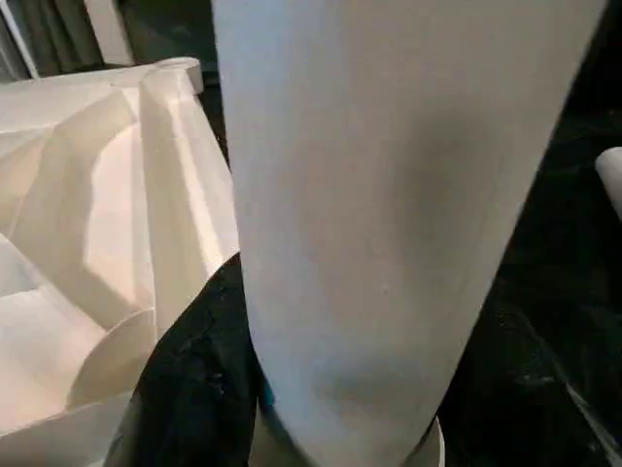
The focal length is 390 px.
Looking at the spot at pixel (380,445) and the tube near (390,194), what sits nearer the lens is the tube near (390,194).
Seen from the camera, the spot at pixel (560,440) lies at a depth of 6 centimetres.
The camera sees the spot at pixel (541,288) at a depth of 23 centimetres.
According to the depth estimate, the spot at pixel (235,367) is 7 centimetres from the camera.
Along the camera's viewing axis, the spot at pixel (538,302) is 23 centimetres out.
